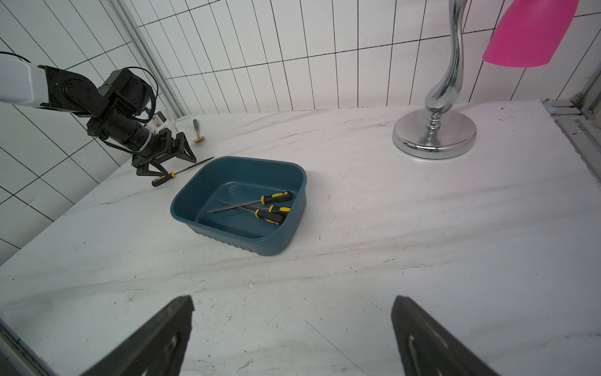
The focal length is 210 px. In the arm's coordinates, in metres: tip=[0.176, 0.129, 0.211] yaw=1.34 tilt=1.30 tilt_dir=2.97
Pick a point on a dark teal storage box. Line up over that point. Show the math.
Dark teal storage box: at (234, 179)
Spot straight below the gripper: below the image
Offset right in the image ~ -0.177 m
Offset up in the image ~ 0.330 m
Image right, in the arm's axes = (cos(yaw), sin(yaw)) = (cos(1.34), sin(1.34)) = (0.229, 0.973)
Image up, in the arm's axes = (-sin(yaw), cos(yaw)) = (-0.973, 0.229)
Move = offset right * image right + offset up * image up = -0.177 * (0.229, 0.973) + 0.330 * (-0.973, 0.229) = (-0.362, -0.097) m
Goal = tip + move = (0.176, 0.129) + (-0.362, -0.097) = (-0.186, 0.032) m
Distance to move = sqrt((-0.362)**2 + (-0.097)**2) = 0.375 m
Lined up to begin with (within 0.02 m)? 0.375 >= 0.02, so no
